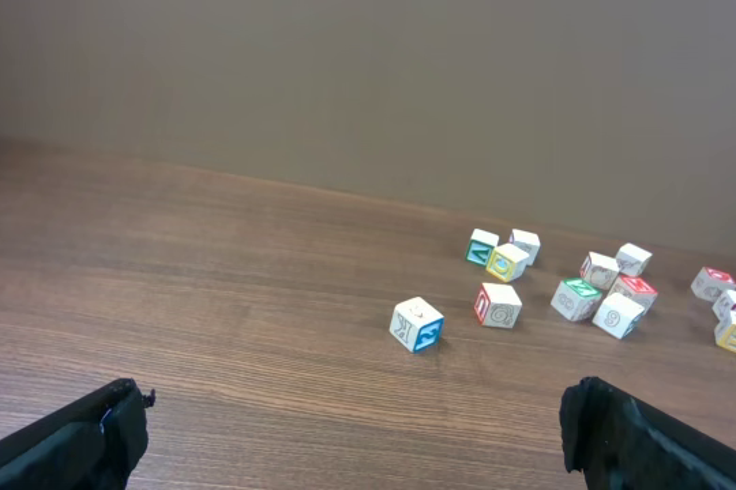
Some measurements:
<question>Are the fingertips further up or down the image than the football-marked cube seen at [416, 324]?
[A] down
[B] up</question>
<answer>A</answer>
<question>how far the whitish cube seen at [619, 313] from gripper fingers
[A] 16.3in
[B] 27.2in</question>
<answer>A</answer>
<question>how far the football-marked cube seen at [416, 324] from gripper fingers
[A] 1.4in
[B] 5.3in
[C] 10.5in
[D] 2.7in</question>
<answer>C</answer>
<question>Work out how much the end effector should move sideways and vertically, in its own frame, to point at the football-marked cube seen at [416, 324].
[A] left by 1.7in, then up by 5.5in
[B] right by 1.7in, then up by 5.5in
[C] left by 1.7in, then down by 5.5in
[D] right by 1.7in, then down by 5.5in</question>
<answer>D</answer>
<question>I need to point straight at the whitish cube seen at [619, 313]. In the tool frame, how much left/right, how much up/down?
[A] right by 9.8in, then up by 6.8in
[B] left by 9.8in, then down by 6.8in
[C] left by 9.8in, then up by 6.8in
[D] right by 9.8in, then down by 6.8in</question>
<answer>D</answer>
